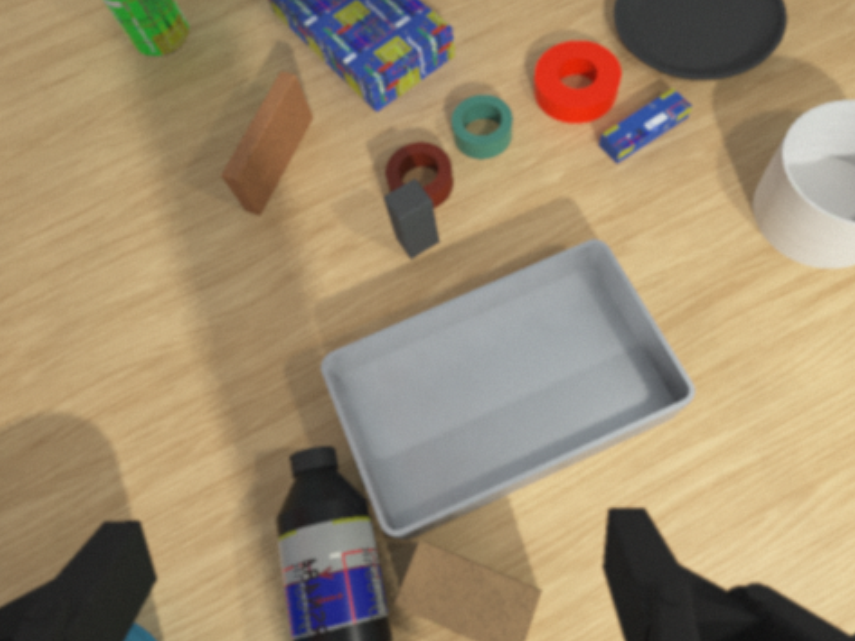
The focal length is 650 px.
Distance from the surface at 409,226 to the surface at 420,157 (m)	0.088 m
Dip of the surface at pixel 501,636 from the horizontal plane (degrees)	0°
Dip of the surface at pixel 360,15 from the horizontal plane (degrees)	0°
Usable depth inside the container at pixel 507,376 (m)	0.037 m
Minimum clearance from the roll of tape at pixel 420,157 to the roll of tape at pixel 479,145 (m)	0.017 m
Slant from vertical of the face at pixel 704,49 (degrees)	90°
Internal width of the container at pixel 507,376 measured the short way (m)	0.122 m
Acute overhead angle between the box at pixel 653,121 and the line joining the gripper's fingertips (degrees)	33°
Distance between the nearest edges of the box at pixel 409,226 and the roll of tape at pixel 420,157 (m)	0.010 m
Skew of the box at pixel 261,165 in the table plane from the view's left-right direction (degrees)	68°
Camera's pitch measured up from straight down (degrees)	23°
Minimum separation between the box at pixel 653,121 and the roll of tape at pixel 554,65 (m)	0.021 m
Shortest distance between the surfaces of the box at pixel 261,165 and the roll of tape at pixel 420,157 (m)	0.087 m
